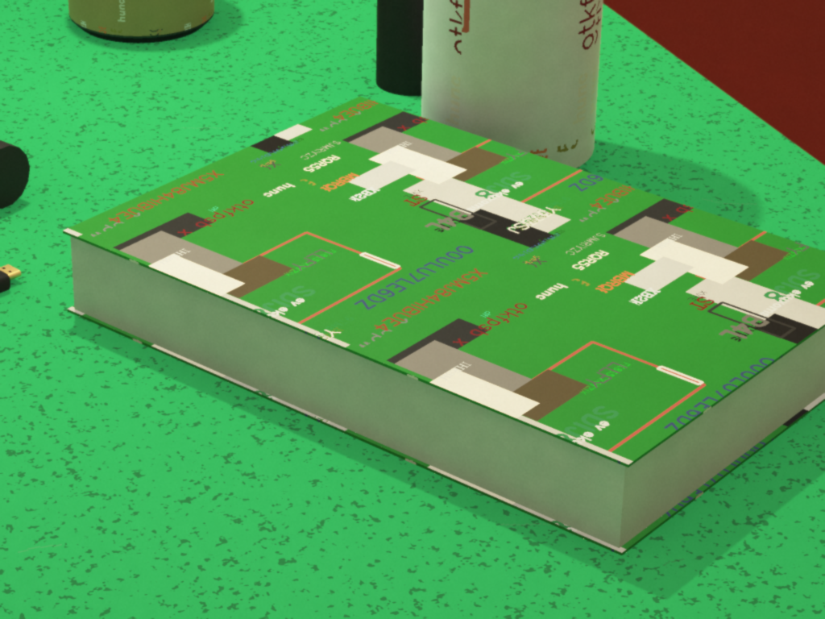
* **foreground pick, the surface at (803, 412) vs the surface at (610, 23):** surface at (803, 412)
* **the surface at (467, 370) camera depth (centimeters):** 70.5
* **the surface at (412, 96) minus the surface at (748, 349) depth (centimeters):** 25.7
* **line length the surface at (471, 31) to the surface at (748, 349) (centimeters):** 20.5
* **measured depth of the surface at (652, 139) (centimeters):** 94.2
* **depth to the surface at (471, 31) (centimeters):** 86.6
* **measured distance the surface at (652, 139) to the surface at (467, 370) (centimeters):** 26.5
